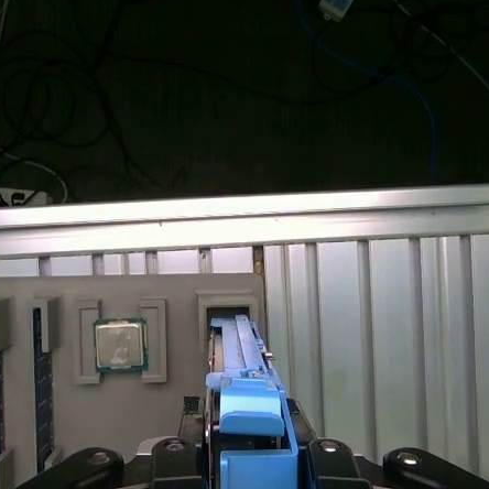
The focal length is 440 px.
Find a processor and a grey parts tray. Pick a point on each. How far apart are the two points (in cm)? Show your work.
Processor: at (119, 345), depth ≈ 30.5 cm
Grey parts tray: at (165, 419), depth ≈ 31.9 cm
Offset across the image ≈ 6.5 cm
Depth offset = 31.9 − 30.5 = 1.4 cm
Straight-line distance = √(offset across the image² + depth offset²) = √(6.5² + 1.4²) = 6.6 cm
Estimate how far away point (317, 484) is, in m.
0.093
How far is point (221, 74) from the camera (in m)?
1.148
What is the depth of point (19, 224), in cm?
32.2
